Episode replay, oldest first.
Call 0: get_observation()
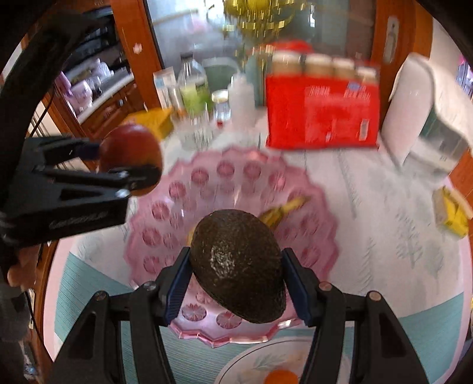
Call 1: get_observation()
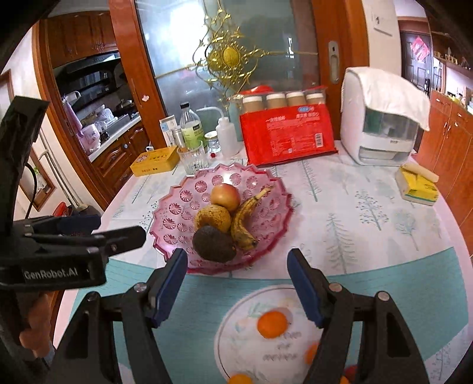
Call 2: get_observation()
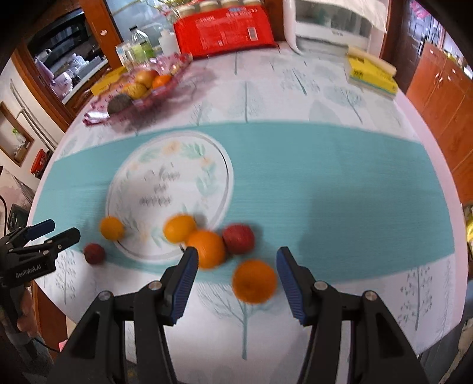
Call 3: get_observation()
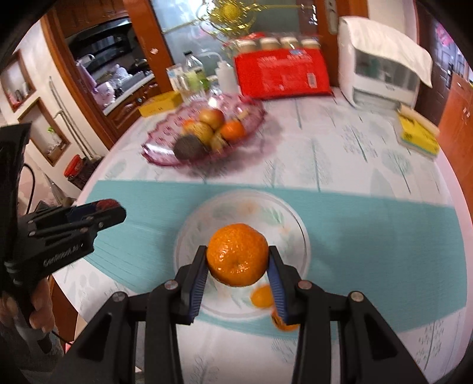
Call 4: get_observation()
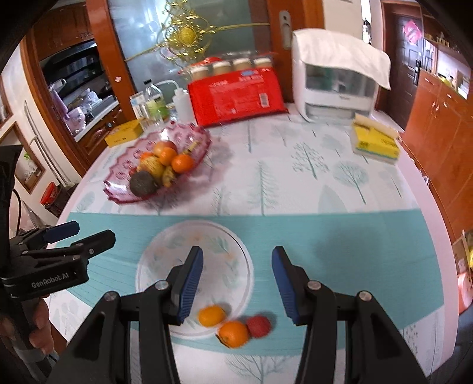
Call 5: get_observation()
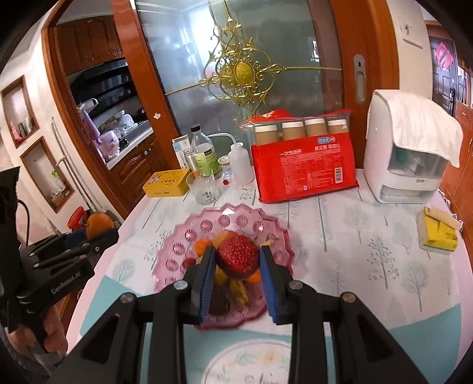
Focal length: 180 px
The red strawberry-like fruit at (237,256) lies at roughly 11 cm from the camera.
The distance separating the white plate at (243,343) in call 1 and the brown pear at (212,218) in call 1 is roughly 22 cm.
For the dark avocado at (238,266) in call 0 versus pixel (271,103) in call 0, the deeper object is pixel (271,103) in call 0.
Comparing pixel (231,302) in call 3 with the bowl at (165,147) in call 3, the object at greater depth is the bowl at (165,147) in call 3.
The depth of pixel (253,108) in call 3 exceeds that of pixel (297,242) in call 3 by 12 cm.
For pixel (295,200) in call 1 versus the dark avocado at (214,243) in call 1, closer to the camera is the dark avocado at (214,243) in call 1.
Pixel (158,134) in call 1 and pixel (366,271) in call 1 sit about 84 cm from each other.
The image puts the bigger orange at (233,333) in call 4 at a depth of 18 cm.
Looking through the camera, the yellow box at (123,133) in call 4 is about 58 cm away.
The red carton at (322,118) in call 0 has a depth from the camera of 29 cm.
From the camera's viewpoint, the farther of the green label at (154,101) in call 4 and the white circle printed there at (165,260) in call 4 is the green label.
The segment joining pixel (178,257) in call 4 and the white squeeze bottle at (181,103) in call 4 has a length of 53 cm.
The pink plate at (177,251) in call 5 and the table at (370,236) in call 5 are 45 cm apart.
